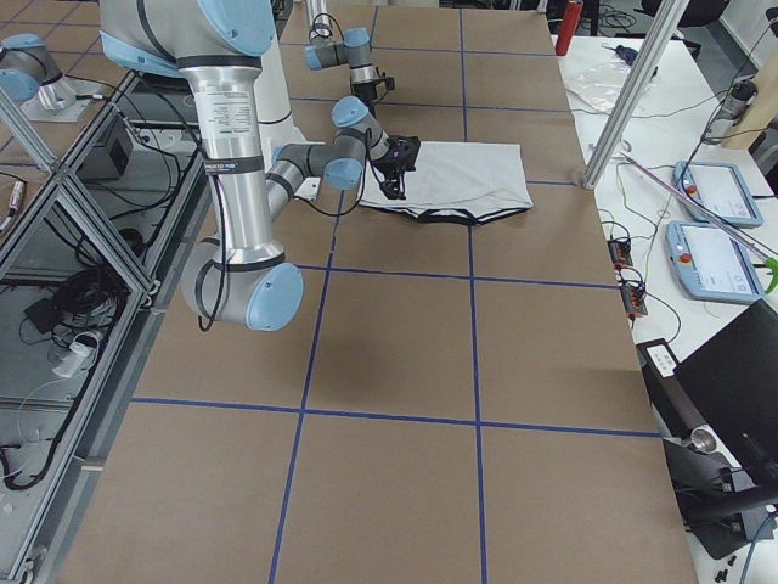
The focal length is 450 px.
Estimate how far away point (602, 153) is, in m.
1.326
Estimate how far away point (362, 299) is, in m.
1.194
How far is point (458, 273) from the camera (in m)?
1.253
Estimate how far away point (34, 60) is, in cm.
154.8
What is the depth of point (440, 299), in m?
1.196
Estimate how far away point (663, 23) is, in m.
1.021
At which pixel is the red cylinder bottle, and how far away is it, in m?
(570, 18), 1.991 m
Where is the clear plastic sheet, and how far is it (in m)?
(601, 80), 1.973 m
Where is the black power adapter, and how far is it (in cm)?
(44, 315), 198.1 cm
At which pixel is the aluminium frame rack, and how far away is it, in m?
(100, 237), 1.797 m
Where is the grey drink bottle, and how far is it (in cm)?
(743, 93), 158.3 cm
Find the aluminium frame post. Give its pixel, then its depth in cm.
(671, 20), 101.2 cm
